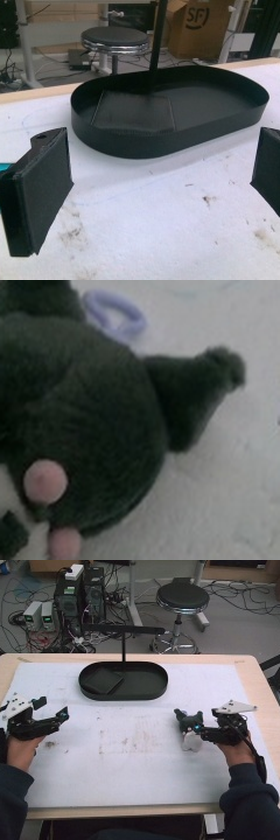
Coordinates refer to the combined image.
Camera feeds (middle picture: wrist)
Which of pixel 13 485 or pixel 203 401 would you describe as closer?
pixel 13 485

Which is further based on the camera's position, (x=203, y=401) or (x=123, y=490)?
(x=203, y=401)

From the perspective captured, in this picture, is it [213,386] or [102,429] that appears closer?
[102,429]

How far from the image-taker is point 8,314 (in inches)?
6.03

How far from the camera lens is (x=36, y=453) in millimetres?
122

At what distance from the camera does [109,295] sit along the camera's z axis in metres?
0.214

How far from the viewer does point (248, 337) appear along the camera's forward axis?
0.704 ft

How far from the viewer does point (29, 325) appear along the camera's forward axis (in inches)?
5.37

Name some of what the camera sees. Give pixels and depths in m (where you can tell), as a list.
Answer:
- toy (83,408): 0.128 m
- small purple ring (114,314)

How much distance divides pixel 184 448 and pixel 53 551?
4.9cm

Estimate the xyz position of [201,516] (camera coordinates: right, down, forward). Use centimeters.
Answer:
(1.9, 3.1, 17.2)

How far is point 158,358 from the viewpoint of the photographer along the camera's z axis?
6.35 inches

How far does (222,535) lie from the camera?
17.0 cm

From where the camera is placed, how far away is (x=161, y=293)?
0.220 metres

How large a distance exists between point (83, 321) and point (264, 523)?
88mm

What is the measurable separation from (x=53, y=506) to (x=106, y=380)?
0.115ft

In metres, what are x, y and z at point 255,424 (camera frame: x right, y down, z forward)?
(0.042, 0.001, 0.193)
